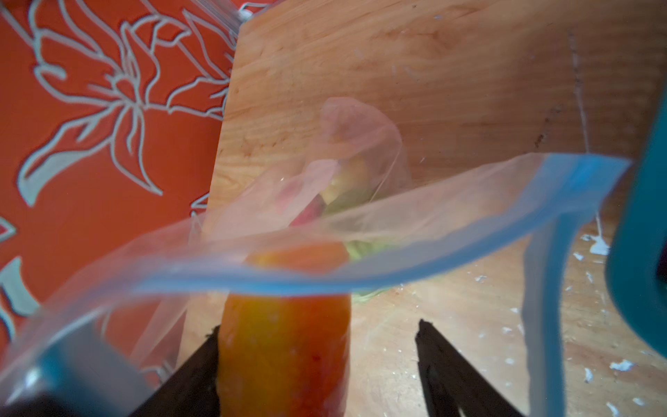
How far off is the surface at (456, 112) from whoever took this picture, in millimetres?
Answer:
around 250 mm
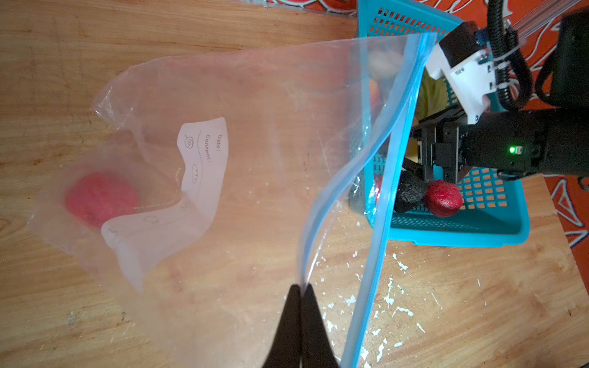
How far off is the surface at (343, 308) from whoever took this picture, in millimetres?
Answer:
around 305 mm
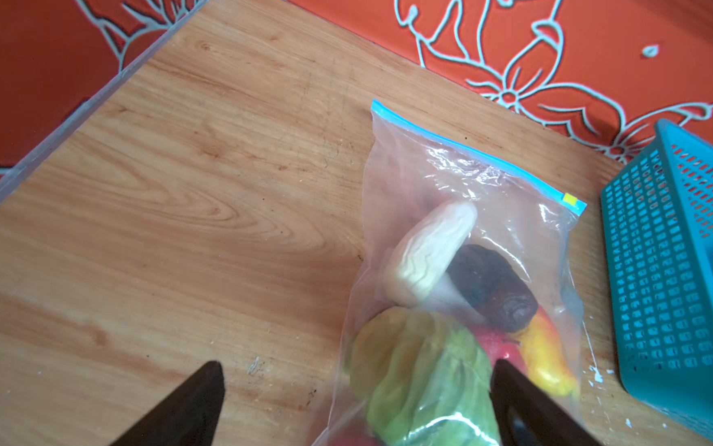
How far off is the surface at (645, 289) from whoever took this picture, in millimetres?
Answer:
around 301 mm
